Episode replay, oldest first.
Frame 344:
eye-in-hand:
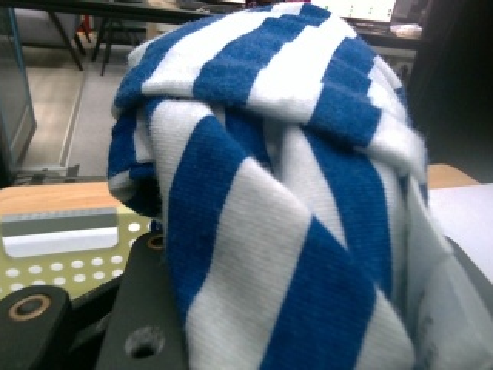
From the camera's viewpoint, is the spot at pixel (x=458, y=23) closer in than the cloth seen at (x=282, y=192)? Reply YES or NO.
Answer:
NO
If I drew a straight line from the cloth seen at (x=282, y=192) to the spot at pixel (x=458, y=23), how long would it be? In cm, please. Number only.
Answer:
147.3
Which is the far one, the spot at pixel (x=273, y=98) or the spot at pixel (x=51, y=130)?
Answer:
spot at pixel (x=51, y=130)
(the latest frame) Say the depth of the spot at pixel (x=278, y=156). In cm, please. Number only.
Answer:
6.7
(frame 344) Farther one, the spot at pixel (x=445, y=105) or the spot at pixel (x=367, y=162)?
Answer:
spot at pixel (x=445, y=105)
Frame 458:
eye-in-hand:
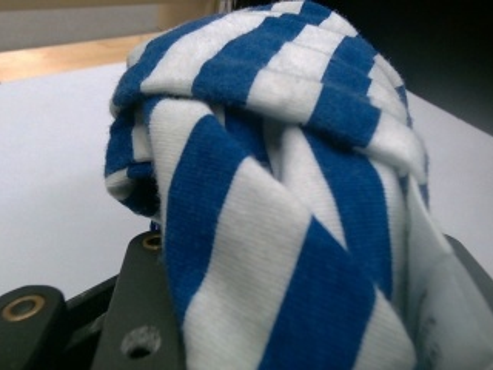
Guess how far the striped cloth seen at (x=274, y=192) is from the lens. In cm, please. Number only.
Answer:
5.8
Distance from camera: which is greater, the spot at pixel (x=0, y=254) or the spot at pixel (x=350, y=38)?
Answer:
spot at pixel (x=0, y=254)
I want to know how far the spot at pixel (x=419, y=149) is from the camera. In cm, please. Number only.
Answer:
7.1
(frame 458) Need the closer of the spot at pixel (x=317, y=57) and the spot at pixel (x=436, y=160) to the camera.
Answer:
spot at pixel (x=317, y=57)
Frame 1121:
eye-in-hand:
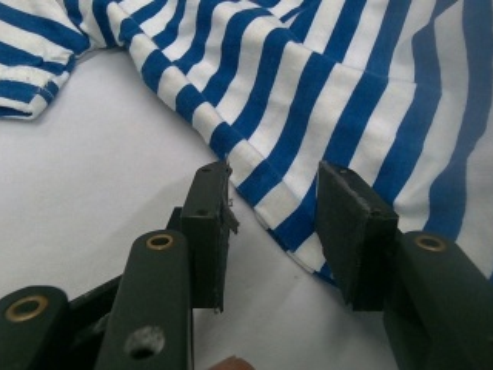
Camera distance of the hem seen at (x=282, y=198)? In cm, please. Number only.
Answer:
9.9
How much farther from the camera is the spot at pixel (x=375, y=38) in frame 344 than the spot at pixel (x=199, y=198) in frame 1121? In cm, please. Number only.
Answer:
119.6
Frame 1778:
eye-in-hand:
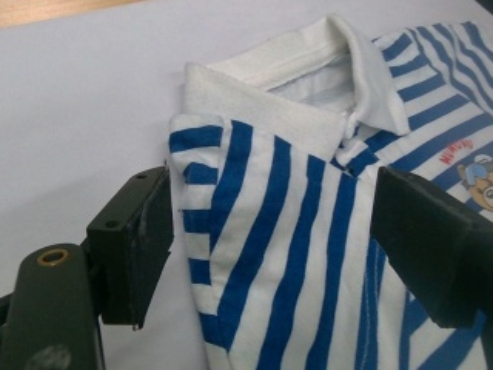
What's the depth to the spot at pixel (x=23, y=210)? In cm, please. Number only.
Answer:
12.4
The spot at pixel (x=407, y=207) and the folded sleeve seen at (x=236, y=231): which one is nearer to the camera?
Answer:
spot at pixel (x=407, y=207)
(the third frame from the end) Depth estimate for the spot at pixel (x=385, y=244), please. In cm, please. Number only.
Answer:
6.4
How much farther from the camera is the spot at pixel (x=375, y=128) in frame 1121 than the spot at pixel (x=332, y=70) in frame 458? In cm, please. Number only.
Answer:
4.1
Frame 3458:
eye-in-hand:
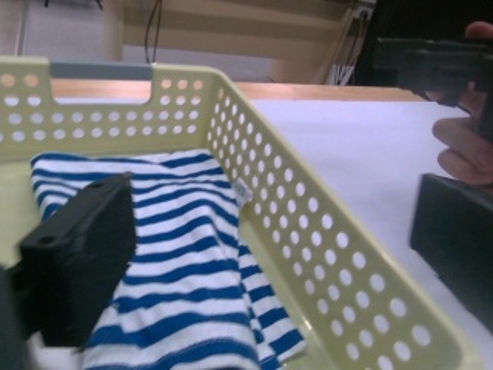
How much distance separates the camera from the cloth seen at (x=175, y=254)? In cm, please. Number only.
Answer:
21.6
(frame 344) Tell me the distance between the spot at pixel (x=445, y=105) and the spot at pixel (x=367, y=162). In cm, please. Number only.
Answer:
142.9
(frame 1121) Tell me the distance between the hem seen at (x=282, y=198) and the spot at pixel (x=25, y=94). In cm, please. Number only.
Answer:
10.4
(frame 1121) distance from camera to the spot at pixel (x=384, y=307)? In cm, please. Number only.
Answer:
7.7
